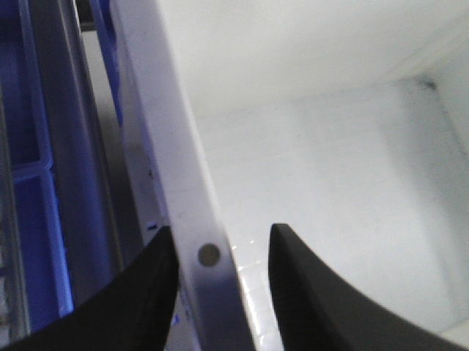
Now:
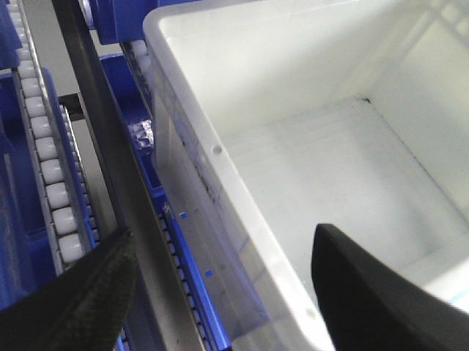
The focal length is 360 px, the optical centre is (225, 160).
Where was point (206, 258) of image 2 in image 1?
hidden
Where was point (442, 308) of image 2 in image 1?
on the gripper
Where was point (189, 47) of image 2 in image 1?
out of view
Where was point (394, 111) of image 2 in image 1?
[467, 111]
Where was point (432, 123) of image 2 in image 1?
out of view
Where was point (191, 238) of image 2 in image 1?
hidden
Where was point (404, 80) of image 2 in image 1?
out of view
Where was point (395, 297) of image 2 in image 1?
on the gripper
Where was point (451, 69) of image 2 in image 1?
out of view
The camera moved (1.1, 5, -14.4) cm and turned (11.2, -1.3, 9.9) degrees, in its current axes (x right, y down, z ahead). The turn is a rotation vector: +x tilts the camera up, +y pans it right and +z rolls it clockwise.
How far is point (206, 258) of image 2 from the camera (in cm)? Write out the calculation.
In image 1: hidden, so can't triangulate
Depth: about 42.7 cm
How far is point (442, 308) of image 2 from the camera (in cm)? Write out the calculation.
In image 1: it moves with the camera, so can't triangulate
Depth: about 7.2 cm
